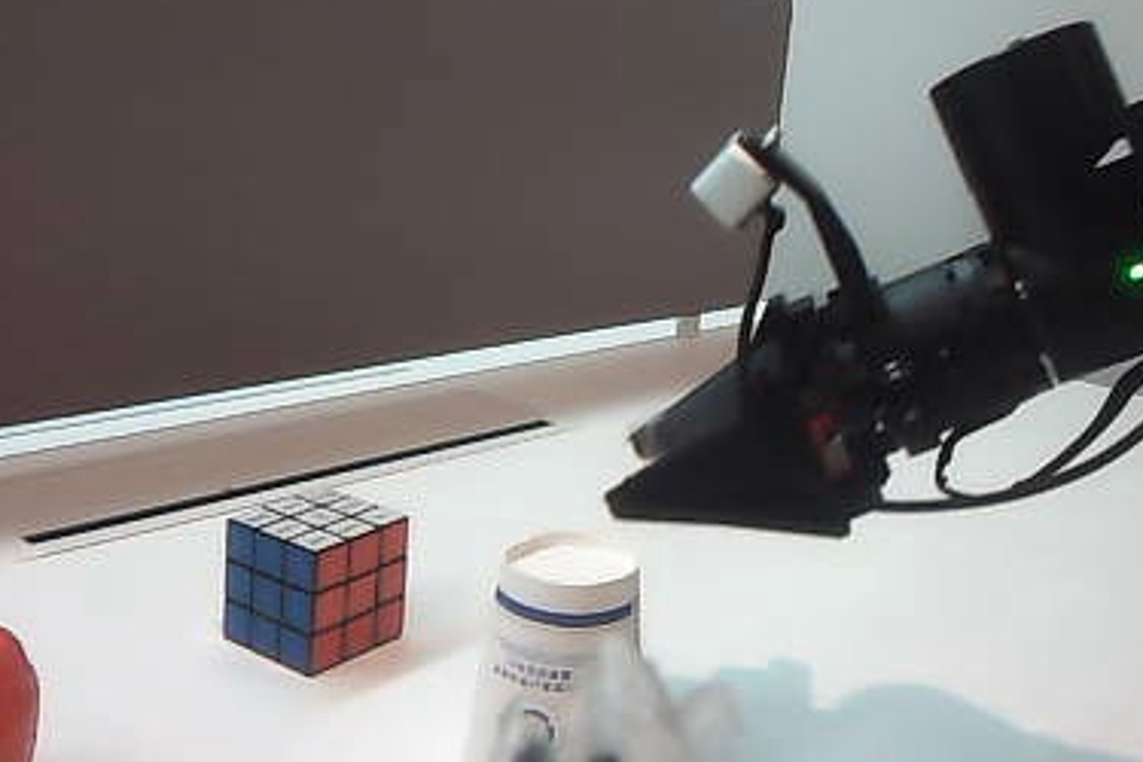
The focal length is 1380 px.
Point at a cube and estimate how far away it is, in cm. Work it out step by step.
Position in the image: (315, 562)
Opposite edges: (315, 492), (315, 672)
Span in pixels = 672 − 492 = 180 px
True span ≈ 8.1 cm
Depth = focal length × true span / span in pixels = 1380 × 8.1 / 180 = 62.1 cm
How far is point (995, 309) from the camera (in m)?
0.471
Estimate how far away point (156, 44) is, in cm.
83.8
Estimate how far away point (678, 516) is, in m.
0.471
